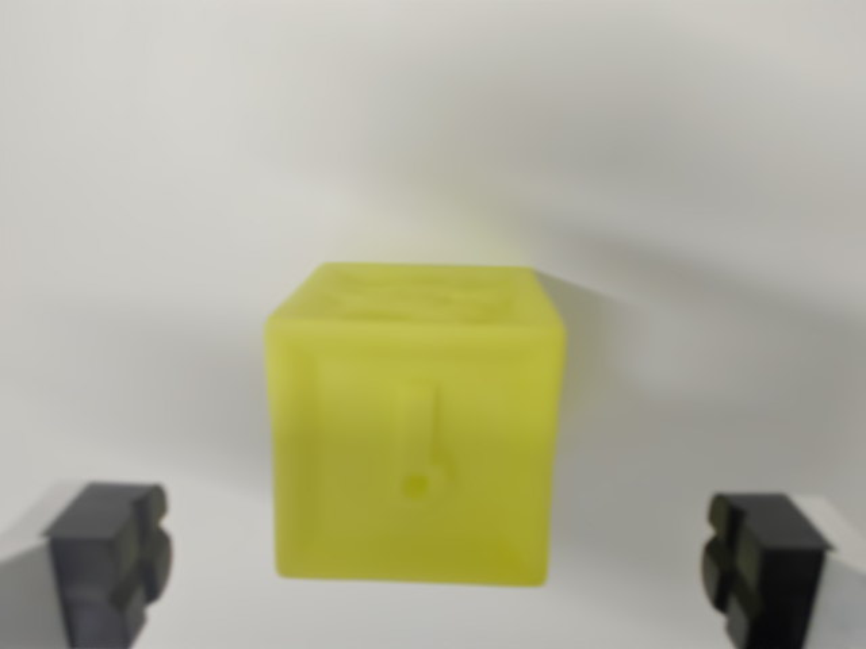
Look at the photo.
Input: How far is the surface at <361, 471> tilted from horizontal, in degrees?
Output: 4
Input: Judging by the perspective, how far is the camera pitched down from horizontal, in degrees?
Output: 75
